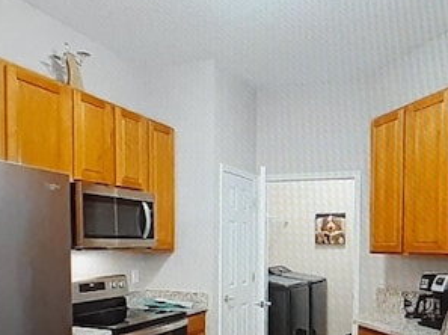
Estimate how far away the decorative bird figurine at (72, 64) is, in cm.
278.3
